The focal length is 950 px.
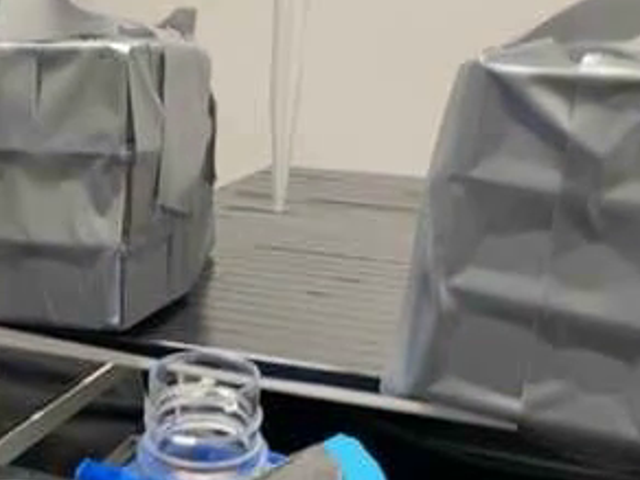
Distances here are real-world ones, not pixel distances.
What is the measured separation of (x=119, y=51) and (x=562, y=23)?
15.5cm

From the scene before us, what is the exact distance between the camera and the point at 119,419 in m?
0.641

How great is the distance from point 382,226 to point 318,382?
28.5 centimetres

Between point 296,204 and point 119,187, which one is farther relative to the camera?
point 296,204

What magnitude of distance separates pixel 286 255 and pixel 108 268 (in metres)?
0.188

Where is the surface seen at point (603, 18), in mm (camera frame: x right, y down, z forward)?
(96, -74, 354)

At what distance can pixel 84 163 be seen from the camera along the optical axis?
0.364 metres

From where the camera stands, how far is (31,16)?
1.337 ft

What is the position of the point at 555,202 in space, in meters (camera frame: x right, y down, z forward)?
(0.070, -0.010, 0.299)

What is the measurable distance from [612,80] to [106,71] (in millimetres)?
176

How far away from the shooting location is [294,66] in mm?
315

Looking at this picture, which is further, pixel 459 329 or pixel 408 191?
pixel 408 191

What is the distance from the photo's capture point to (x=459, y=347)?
317mm

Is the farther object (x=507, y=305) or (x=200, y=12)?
(x=200, y=12)

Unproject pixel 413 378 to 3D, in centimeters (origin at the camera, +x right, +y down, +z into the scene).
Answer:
(3.1, 4.7, 32.3)

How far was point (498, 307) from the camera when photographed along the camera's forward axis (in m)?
0.311

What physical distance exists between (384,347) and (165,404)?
0.438ft

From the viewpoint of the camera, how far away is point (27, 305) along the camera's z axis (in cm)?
38.1

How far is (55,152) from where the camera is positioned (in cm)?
36.7

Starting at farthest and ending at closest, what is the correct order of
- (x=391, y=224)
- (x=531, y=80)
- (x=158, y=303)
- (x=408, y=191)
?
(x=408, y=191)
(x=391, y=224)
(x=158, y=303)
(x=531, y=80)

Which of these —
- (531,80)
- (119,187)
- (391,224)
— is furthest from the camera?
(391,224)

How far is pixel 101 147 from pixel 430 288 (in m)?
0.137

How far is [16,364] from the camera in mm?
523
